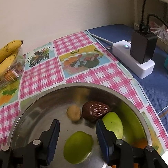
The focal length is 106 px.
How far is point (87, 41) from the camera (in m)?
0.32
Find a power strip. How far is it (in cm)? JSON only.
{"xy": [129, 60], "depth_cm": 21.0}
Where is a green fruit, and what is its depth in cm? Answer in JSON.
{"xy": [78, 147], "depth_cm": 12.8}
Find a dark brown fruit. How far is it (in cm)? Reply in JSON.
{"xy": [95, 111], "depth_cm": 16.2}
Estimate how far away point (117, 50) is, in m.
0.24
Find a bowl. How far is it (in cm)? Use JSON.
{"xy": [29, 114], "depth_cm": 18.7}
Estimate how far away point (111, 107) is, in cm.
16.9
